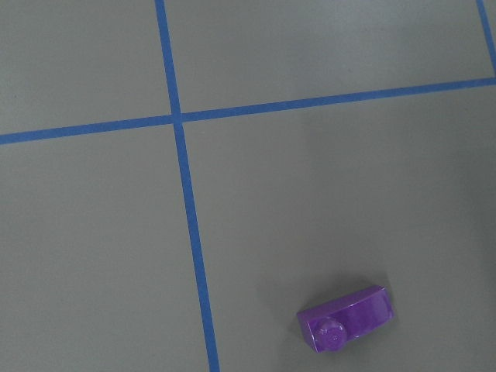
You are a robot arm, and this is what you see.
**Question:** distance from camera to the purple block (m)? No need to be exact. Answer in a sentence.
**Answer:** From the lens, the purple block is about 0.34 meters away.

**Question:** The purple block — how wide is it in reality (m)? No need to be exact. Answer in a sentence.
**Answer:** A grasp on the purple block requires a jaw opening of about 0.04 meters.

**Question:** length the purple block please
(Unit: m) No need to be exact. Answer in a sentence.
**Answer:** From one end to the other, the purple block is roughly 0.09 meters.

